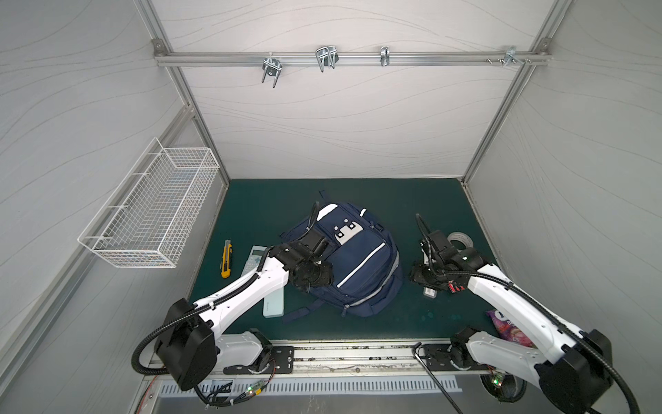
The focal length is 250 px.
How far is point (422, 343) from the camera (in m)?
0.781
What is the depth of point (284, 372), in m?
0.736
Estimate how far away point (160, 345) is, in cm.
43.2
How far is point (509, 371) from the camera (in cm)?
55.1
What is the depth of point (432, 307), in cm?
87.0
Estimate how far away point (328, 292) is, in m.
0.860
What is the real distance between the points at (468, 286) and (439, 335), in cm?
35.0
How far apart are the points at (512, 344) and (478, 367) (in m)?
0.239
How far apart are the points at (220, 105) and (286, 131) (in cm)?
26.3
